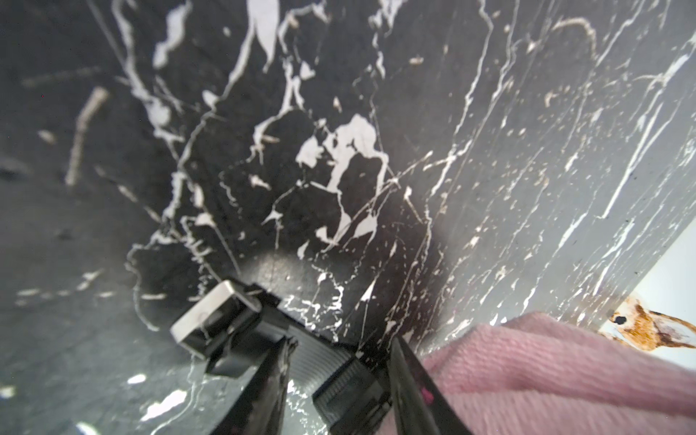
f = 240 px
From the viewpoint of this photo, point (x=135, y=400) is 8 centimeters away.
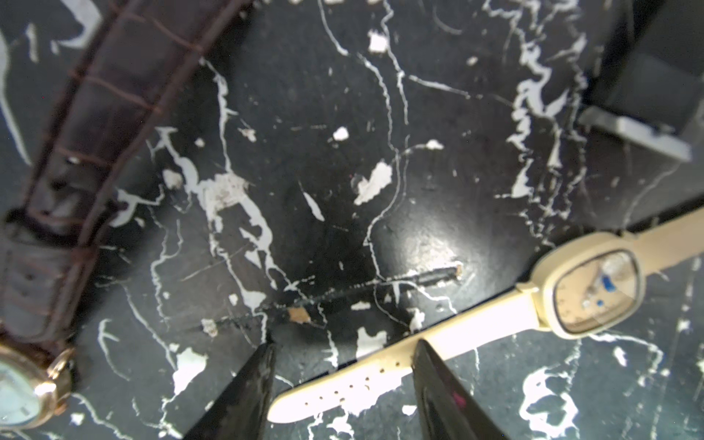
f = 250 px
From the viewpoint of this photo, point (x=459, y=405) is 6 centimeters away.
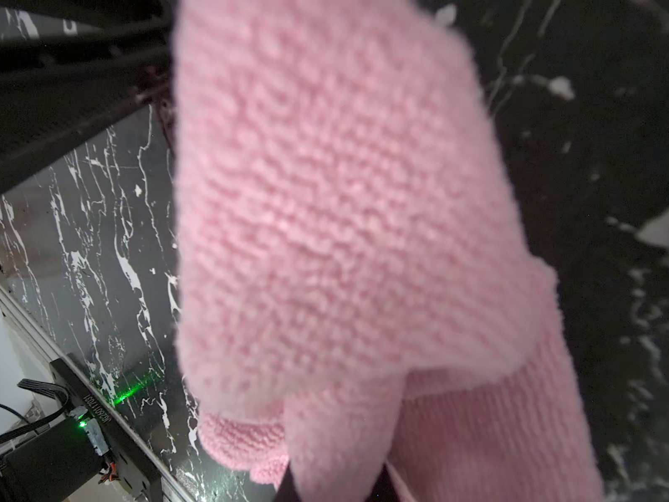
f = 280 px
From the viewpoint of this photo, point (x=534, y=101) is 6 centimeters away.
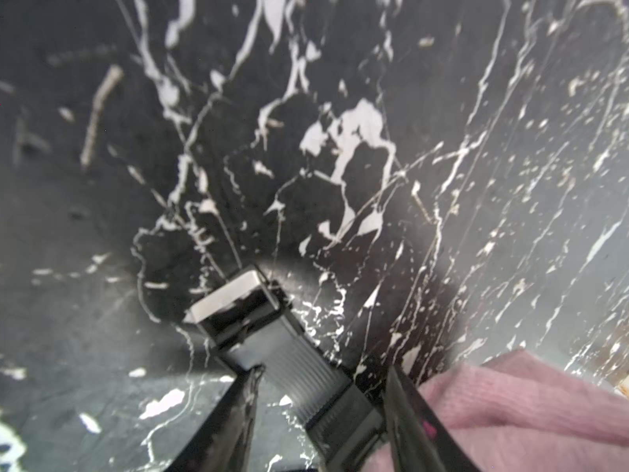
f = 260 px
From the viewpoint of this photo, point (x=259, y=272) is 8 centimeters away.
